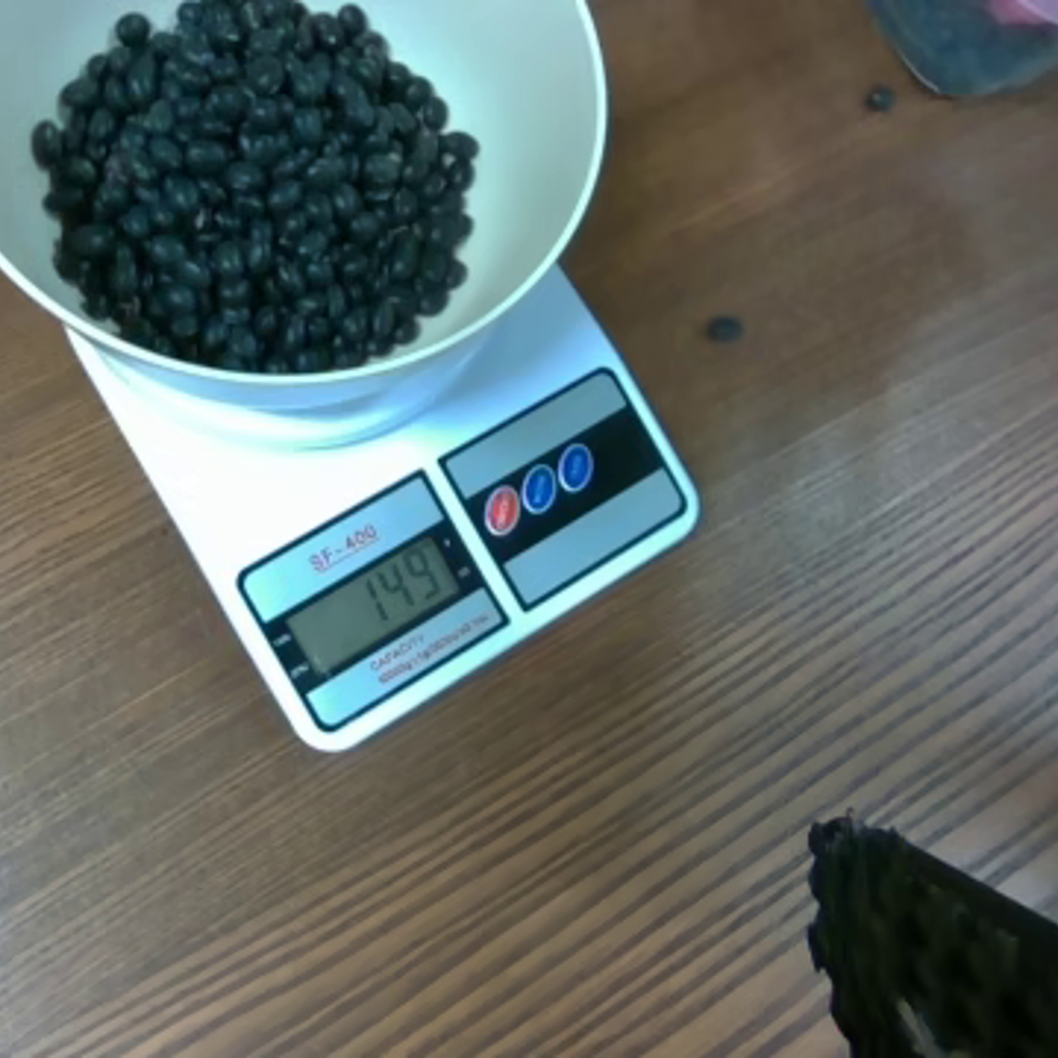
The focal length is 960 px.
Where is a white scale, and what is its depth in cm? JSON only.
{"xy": [398, 548], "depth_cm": 29.5}
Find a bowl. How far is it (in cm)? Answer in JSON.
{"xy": [509, 57], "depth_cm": 27.4}
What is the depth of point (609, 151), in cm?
35.9
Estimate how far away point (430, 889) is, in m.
0.296
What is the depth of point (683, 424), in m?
0.339
